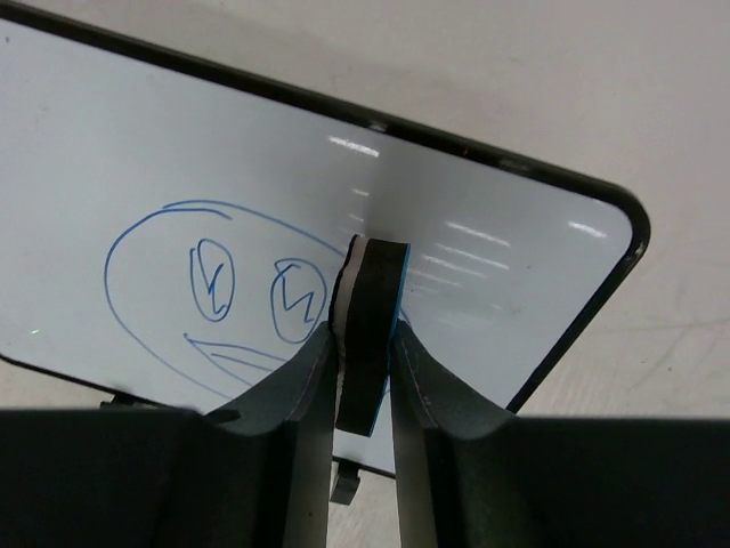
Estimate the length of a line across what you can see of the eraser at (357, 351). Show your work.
True size ≈ 6.1 cm
Edge pixels: (344, 430), (376, 240)
Size in the image = sqrt((376 - 344)^2 + (430 - 240)^2) = 193 px
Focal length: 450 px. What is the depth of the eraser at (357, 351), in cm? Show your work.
Depth = focal length * true size / size in the image = 450 * 6.1 / 193 = 14.2 cm
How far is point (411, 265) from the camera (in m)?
0.181
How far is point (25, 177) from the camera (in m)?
0.194
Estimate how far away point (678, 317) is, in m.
0.301
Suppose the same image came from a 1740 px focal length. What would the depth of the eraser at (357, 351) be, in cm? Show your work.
Depth = focal length * true size / size in the image = 1740 * 6.1 / 193 = 55.0 cm
